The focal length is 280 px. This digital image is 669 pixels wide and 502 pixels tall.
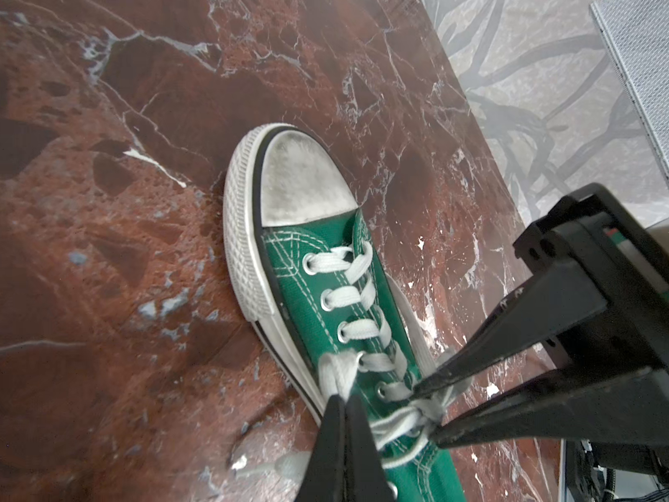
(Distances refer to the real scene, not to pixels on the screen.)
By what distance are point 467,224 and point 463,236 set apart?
0.091 feet

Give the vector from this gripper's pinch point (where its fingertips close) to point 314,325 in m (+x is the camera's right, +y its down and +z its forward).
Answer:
(-0.012, -0.020, 0.031)

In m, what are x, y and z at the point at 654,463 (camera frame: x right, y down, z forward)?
(0.375, 0.232, 0.315)

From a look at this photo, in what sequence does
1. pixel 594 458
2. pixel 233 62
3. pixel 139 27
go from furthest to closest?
pixel 594 458 > pixel 233 62 > pixel 139 27

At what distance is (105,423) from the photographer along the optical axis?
0.102 metres

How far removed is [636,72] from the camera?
445mm

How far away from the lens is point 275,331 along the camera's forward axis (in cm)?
13.3

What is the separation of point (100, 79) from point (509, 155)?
69.3 centimetres

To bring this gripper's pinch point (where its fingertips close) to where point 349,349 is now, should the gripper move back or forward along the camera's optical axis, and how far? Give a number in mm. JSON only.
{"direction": "forward", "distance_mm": 40}

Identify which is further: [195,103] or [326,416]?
[195,103]

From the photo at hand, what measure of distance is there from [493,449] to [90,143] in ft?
1.151

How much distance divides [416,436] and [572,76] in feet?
2.222

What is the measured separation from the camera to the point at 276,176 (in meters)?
0.133

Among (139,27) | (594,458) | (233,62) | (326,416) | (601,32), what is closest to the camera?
(326,416)

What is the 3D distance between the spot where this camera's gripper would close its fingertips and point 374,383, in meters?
0.046

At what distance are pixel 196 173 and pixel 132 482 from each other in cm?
12.4

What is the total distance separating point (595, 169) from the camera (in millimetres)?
528

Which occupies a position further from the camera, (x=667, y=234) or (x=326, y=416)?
(x=667, y=234)

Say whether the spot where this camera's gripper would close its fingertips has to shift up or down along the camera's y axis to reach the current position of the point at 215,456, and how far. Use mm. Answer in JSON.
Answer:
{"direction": "down", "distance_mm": 29}

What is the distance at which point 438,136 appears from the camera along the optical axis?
0.395 meters

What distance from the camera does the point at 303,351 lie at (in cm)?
12.9

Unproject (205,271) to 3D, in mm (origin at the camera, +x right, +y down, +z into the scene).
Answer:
(-62, 9, 139)

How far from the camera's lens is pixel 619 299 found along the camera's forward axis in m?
0.095

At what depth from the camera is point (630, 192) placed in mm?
509

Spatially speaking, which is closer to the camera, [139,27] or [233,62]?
[139,27]

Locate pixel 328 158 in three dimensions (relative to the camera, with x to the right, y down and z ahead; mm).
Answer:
(-3, -49, 162)

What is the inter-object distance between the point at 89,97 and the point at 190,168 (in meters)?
0.046
